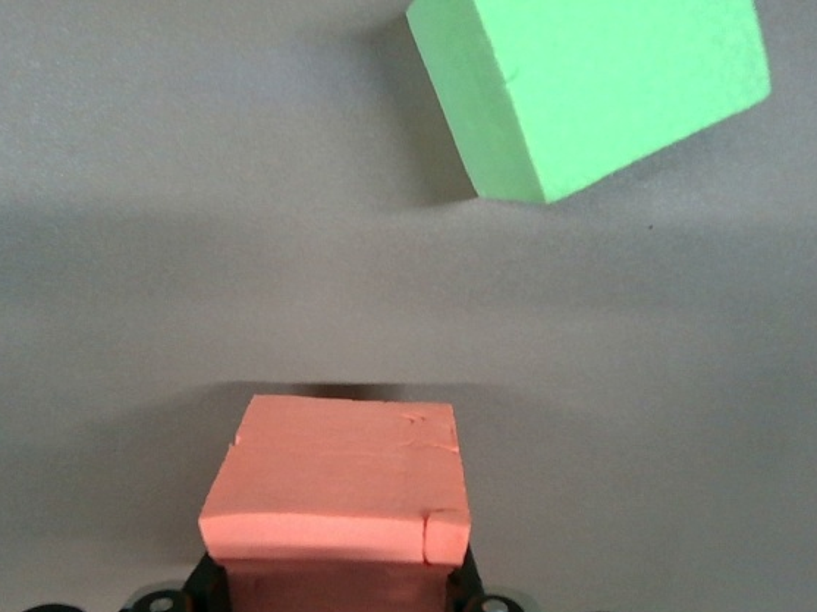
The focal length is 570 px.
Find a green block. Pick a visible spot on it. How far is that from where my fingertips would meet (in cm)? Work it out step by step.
Where the fingertips would meet: at (342, 573), depth ≈ 16.4 cm
Green block: at (558, 91), depth ≈ 12.9 cm
Ahead = object depth − fingertip depth = 12.9 − 16.4 = -3.5 cm
Right of the fingertips ≈ 5.1 cm
Down from the fingertips ≈ -12.3 cm
Distance = √(ahead² + right² + down²) = √((-3.5)² + 5.1² + (-12.3)²) = 13.8 cm
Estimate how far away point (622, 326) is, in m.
0.210
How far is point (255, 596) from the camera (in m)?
0.135
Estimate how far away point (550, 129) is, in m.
0.131
